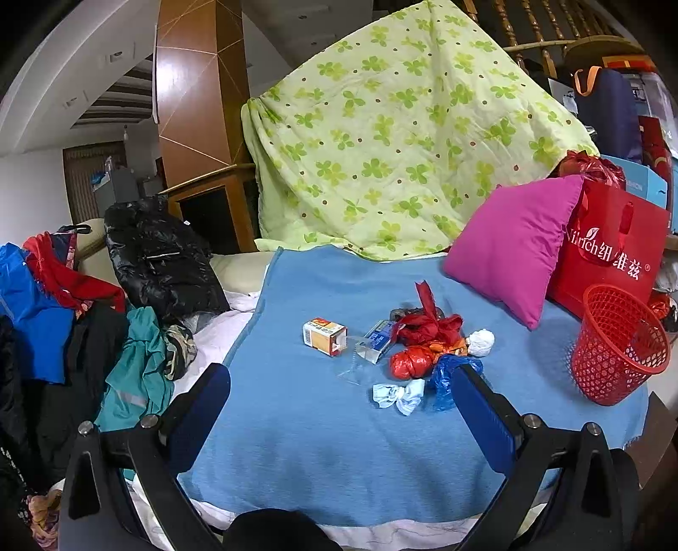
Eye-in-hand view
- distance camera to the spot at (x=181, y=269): 72.1 cm.
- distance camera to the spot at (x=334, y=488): 26.5 cm.
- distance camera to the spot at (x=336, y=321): 63.2 cm.
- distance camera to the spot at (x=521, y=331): 46.6 cm.
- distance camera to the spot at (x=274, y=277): 81.8 cm.
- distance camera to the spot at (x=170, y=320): 62.8 cm.
